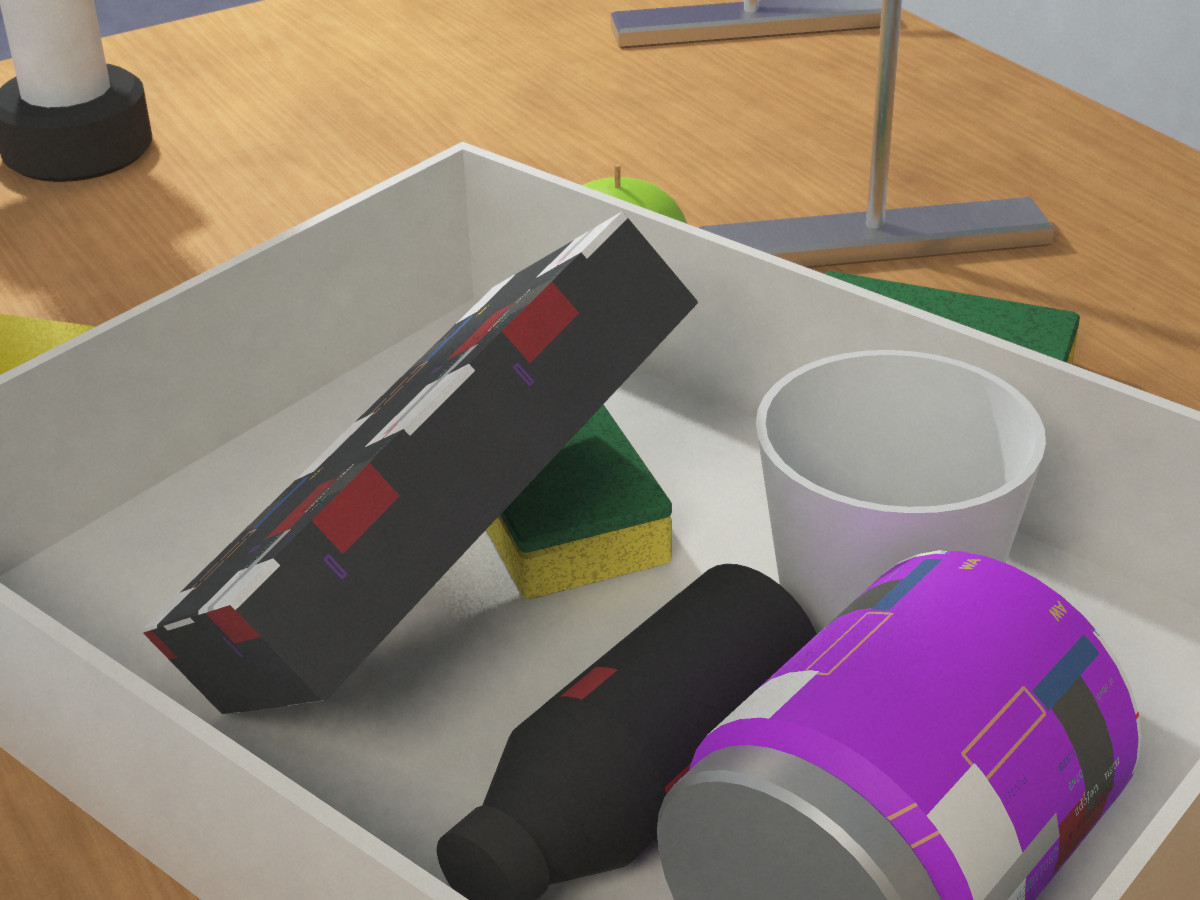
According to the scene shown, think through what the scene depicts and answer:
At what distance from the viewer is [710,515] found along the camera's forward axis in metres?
0.65

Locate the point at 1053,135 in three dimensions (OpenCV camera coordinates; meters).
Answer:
(0.232, -0.161, 0.913)

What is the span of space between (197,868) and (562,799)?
0.11m

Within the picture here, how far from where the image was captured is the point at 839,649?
0.47 metres

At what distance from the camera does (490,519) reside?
1.717 ft

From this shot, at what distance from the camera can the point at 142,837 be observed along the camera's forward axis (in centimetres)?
52.3

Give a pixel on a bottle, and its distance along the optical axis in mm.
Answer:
(621, 739), 494 mm

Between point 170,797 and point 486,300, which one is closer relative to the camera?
point 170,797

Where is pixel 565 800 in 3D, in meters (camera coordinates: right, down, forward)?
(-0.009, 0.095, 0.485)

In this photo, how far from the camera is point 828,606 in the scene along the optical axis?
1.802 feet

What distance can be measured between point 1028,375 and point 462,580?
0.21 metres

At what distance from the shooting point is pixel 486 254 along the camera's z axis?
76.6 cm

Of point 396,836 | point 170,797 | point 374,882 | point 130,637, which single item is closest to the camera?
point 374,882

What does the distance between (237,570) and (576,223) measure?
0.26 meters

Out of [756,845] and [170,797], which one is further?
[170,797]

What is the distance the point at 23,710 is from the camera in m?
0.54

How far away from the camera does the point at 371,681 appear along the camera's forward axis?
1.920ft

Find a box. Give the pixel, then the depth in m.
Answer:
(420, 475), 0.515 m

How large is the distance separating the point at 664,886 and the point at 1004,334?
300 millimetres
